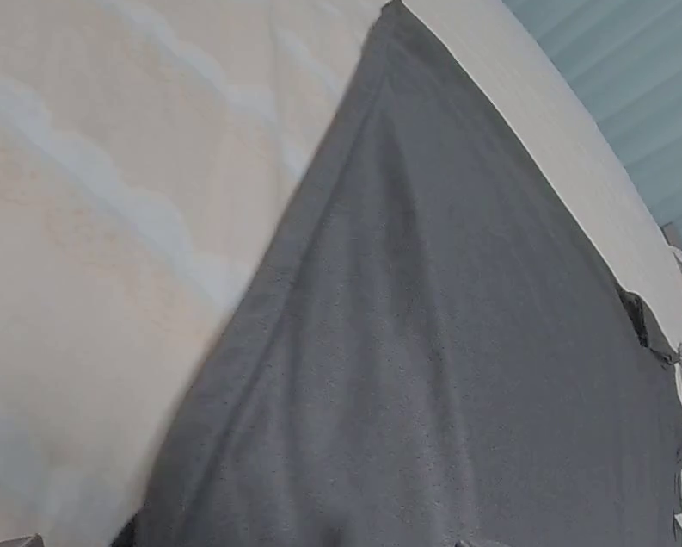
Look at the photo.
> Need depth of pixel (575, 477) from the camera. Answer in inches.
Roughly 9.7 inches
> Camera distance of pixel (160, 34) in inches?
Roughly 6.5 inches
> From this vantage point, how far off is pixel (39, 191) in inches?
Roughly 4.2 inches
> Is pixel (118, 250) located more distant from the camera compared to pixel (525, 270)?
No
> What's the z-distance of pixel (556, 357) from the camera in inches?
Roughly 11.1 inches
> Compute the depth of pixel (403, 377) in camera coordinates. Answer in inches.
Roughly 6.5 inches
